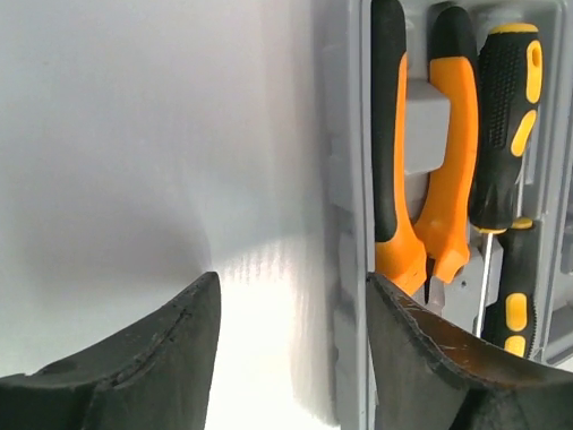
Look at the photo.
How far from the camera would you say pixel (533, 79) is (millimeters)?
Its depth is about 168 millimeters.
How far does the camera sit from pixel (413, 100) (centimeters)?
Somewhere near 16.1 centimeters.
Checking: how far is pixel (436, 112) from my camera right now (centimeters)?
That's 16.6 centimeters.
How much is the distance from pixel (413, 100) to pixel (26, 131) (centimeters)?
Just about 12.5 centimeters.
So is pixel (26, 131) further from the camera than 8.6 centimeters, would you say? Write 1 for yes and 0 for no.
1
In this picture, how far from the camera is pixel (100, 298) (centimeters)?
I'd estimate 13.8 centimeters.
